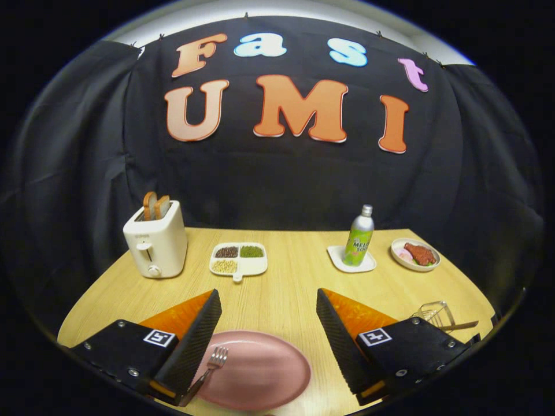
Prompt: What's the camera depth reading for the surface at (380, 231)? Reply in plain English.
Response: I'd estimate 28.9 inches.

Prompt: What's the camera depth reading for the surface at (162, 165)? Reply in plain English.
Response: I'd estimate 27.9 inches.

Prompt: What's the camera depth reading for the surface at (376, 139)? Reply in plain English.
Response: I'd estimate 25.9 inches.

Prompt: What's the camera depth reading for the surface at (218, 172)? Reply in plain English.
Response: I'd estimate 28.5 inches.

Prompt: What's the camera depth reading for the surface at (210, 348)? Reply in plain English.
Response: I'd estimate 8.6 inches.

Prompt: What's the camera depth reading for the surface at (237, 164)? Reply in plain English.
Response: I'd estimate 28.0 inches.

